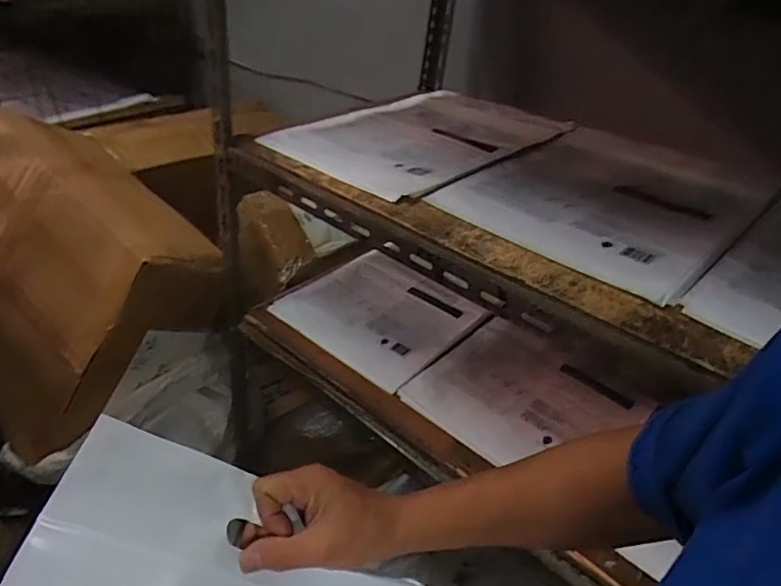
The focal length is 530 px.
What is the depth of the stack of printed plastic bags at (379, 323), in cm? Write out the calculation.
Edge pixels: (268, 307), (489, 314)
Physical span ≈ 41.0 cm
Apparent span = sqrt((489 - 268)^2 + (314 - 307)^2) = 221 px
Depth = focal length * physical span / apparent span = 530 * 41.0 / 221 = 98.3 cm
